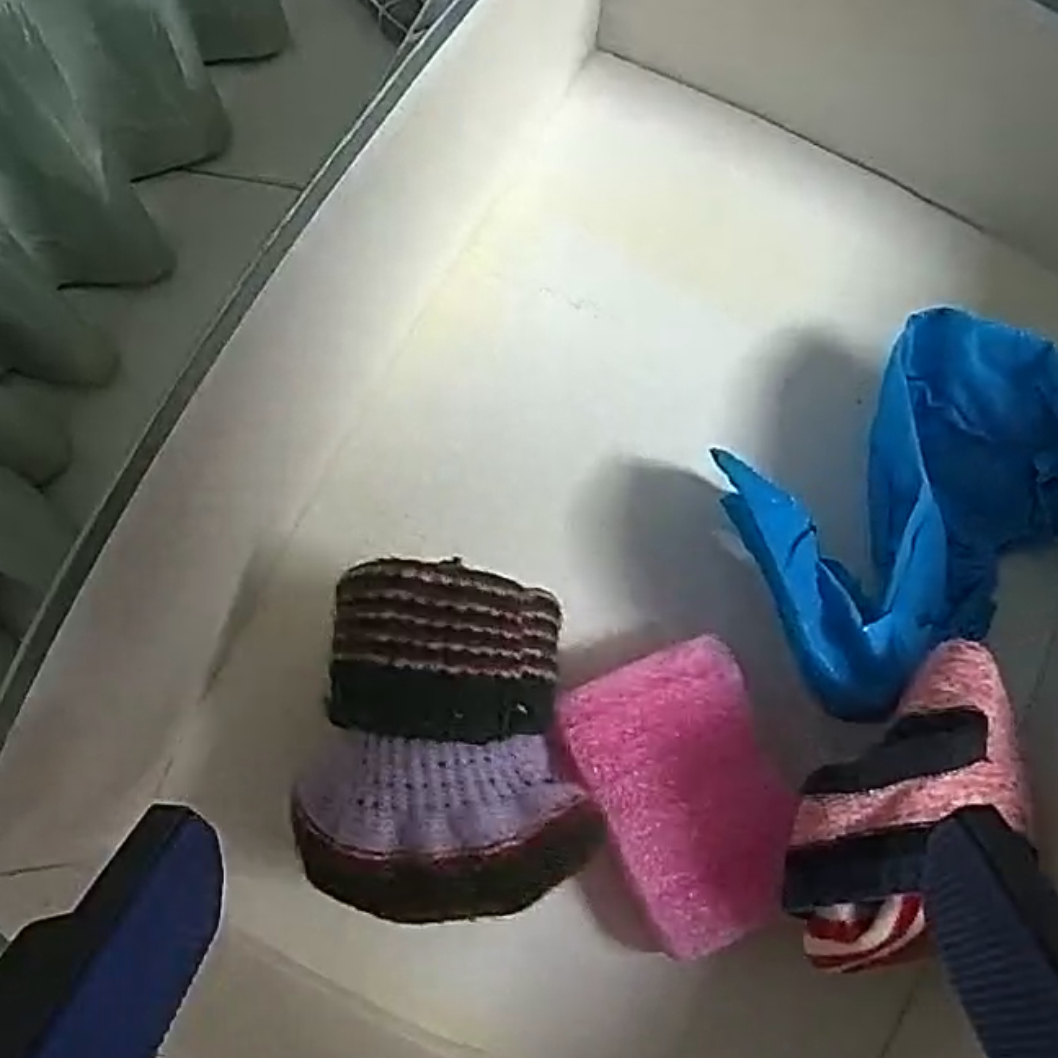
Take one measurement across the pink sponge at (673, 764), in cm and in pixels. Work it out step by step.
Physical span ≈ 6.8 cm
Edge pixels: (631, 662), (745, 935)
Span in pixels = √((745 - 631)² + (935 - 662)²) = 296 px
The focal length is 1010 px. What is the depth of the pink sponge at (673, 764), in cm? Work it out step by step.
Depth = focal length × physical span / span in pixels = 1010 × 6.8 / 296 = 23.2 cm
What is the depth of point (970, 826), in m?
0.101
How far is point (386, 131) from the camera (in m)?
0.178
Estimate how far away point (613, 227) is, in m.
0.274
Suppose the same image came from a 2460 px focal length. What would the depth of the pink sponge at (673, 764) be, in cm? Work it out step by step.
Depth = focal length × physical span / span in pixels = 2460 × 6.8 / 296 = 56.5 cm
